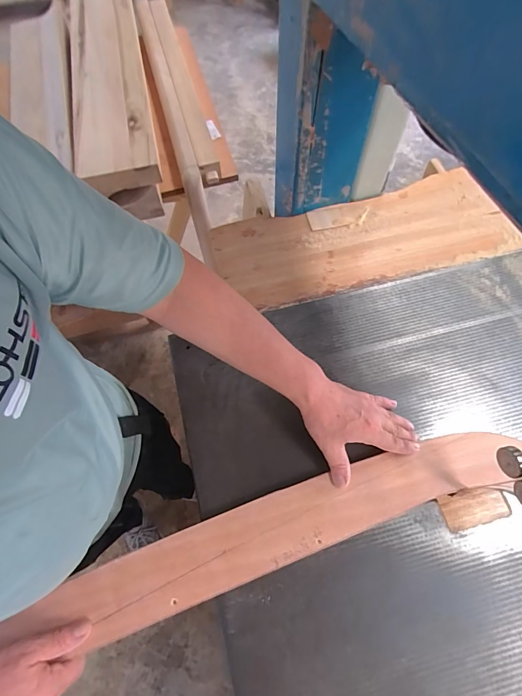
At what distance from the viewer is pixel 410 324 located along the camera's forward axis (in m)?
0.584

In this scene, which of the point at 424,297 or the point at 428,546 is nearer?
the point at 428,546

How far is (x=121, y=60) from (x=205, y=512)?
1.032 m

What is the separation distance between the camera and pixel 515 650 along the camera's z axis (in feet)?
1.337

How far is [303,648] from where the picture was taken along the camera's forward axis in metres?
0.405

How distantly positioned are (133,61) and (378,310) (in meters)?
0.863

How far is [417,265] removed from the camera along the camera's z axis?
62.9cm

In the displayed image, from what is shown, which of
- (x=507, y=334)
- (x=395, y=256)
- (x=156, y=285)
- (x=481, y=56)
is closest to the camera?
(x=481, y=56)

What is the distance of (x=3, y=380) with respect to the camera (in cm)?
22.5

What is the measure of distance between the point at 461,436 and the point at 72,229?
0.506m

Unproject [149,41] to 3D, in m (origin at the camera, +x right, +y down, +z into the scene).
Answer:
(-0.313, -0.856, 1.053)

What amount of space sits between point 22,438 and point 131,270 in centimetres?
15.6

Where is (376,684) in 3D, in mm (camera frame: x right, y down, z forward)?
(126, 368, 393)

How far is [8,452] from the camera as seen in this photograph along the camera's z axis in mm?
250

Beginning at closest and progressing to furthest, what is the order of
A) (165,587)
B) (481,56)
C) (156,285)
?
(481,56) < (156,285) < (165,587)

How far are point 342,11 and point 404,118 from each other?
28.7 centimetres

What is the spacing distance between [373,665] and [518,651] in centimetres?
16.2

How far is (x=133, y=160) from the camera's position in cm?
76.0

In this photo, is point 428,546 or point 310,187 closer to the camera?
point 428,546

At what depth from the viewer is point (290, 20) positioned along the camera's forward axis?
0.457 metres

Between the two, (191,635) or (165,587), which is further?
(191,635)

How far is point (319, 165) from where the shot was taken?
597 mm

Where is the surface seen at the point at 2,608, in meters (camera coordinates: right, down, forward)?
(-0.225, 0.227, 0.304)
